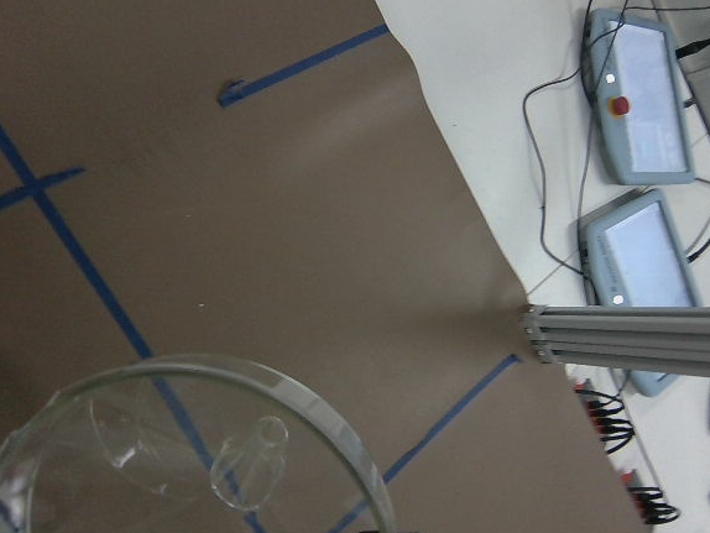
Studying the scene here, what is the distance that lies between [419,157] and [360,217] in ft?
0.345

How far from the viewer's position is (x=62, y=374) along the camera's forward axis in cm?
44.0

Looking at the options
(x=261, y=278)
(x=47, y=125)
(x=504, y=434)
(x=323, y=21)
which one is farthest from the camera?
(x=504, y=434)

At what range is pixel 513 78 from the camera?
0.808 metres

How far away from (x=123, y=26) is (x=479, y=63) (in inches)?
18.48

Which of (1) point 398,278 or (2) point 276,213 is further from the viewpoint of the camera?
(1) point 398,278

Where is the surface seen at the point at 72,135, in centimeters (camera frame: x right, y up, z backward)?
(-22.9, 10.7, -46.2)

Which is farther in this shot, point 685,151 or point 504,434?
point 685,151

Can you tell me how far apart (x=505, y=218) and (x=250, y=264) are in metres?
0.367

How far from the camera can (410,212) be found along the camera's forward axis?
2.024 ft

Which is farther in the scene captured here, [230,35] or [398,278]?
[398,278]

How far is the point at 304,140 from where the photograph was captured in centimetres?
56.7

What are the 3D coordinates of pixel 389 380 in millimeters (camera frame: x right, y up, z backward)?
(35, -116, -589)

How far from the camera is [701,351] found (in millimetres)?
530

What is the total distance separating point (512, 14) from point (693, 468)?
71.9 cm

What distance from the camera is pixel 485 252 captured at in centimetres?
66.9

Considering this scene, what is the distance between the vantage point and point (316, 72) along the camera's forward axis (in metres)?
0.574

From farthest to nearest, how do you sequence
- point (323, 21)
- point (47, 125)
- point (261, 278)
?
point (323, 21) → point (261, 278) → point (47, 125)

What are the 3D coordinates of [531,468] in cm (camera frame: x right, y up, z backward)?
(19.9, -22.8, -65.3)

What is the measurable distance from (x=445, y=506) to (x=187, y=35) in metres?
0.527

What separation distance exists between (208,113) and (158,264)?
0.146m

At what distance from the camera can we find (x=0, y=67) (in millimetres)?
444

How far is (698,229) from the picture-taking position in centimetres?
93.6
